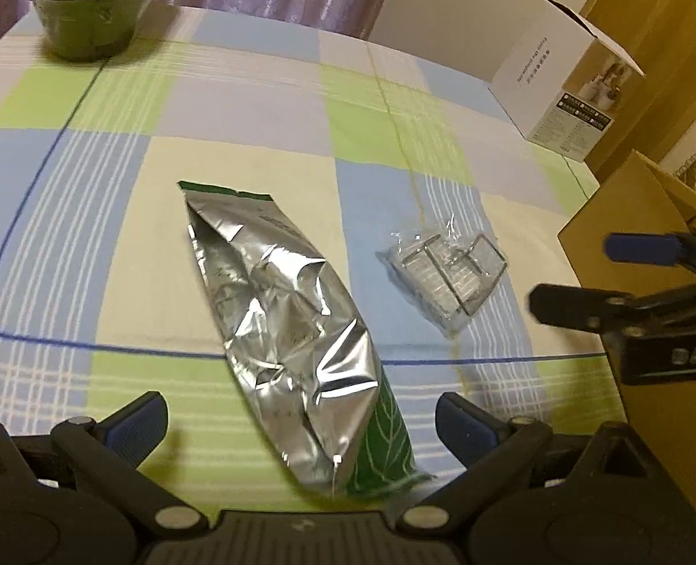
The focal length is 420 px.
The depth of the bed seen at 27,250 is 19.6 cm.
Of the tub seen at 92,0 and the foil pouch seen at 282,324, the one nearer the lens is the foil pouch.
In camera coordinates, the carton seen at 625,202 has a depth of 32.4 cm.
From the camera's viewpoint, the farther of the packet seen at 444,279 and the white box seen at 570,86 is the white box.
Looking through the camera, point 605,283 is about 34.7 cm away.
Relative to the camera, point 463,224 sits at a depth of 35.4 cm.
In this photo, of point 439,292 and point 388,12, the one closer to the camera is point 439,292.
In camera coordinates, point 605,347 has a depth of 34.1 cm.
